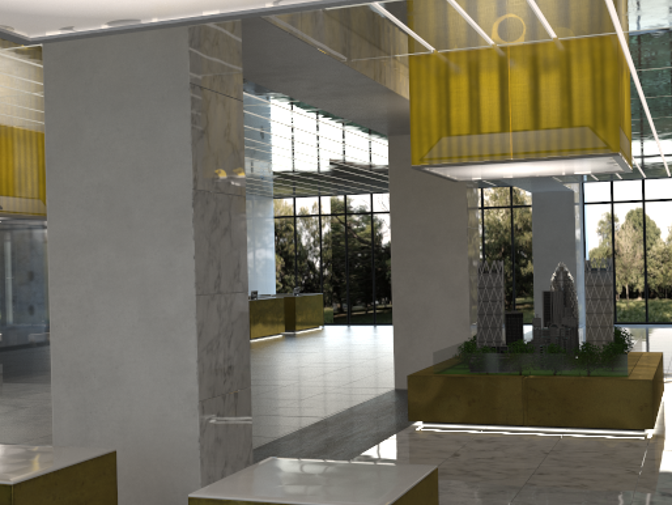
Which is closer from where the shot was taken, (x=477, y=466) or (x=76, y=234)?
(x=76, y=234)

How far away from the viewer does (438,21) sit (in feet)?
51.0

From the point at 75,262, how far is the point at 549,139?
885 cm

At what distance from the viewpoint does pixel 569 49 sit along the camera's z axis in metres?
17.3

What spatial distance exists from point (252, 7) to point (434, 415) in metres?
12.4

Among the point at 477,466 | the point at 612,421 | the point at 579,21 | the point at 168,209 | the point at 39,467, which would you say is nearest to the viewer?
the point at 39,467

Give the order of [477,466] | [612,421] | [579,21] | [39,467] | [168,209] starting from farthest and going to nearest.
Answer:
[612,421] > [579,21] > [477,466] > [168,209] > [39,467]

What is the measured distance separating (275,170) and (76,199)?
87.9ft

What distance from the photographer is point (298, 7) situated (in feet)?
21.7

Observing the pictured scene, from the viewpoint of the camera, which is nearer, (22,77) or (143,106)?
(143,106)

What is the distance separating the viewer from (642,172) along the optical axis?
44298 mm

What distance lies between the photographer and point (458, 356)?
18.4 meters

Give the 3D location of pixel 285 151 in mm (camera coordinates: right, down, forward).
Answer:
(-1446, -2837, 31417)

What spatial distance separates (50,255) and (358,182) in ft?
110

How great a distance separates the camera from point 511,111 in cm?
1748

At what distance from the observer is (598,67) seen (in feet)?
56.2

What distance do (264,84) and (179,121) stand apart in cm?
641

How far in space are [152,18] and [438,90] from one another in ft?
37.3

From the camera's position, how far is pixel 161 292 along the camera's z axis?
10.5 meters

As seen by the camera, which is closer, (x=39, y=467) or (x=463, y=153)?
(x=39, y=467)

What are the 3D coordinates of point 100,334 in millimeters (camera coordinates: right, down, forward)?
(-2316, 800, 10724)

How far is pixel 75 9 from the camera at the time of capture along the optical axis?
6.46 metres

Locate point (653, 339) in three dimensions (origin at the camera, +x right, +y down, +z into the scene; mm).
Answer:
(10246, 2873, 38461)
